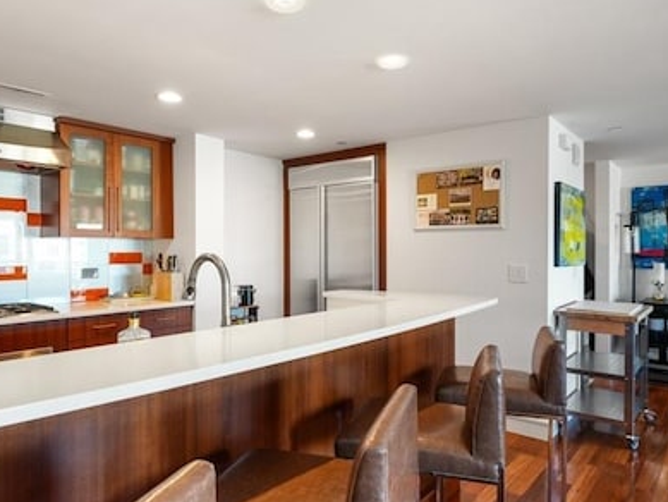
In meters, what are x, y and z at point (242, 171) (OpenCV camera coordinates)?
(-0.87, -0.76, 4.74)

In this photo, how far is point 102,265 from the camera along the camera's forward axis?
3866mm

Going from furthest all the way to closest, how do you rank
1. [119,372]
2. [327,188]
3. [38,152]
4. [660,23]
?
[327,188], [38,152], [660,23], [119,372]

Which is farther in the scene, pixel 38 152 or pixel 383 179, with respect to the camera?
pixel 383 179

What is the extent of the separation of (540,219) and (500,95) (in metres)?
0.95

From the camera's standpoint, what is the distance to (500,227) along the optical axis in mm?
3578

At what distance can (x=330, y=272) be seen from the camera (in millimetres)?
4703

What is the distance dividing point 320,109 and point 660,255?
4210mm

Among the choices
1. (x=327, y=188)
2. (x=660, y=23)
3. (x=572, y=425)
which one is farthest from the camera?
(x=327, y=188)

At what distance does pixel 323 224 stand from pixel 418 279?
1.17 meters

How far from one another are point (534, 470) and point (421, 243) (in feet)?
5.88

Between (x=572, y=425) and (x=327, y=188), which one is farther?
(x=327, y=188)

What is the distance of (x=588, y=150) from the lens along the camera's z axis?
182 inches

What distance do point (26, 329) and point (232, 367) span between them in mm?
2393

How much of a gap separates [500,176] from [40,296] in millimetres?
3403

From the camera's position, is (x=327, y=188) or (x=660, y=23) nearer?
(x=660, y=23)

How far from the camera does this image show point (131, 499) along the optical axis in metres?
1.21

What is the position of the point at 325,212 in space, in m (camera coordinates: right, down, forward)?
(-0.09, -0.37, 4.73)

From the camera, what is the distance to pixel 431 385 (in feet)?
8.21

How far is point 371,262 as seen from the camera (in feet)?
14.5

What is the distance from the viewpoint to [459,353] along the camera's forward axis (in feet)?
12.6

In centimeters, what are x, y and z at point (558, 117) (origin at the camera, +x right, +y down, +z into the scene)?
(156, -92, 345)

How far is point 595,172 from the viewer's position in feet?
17.5
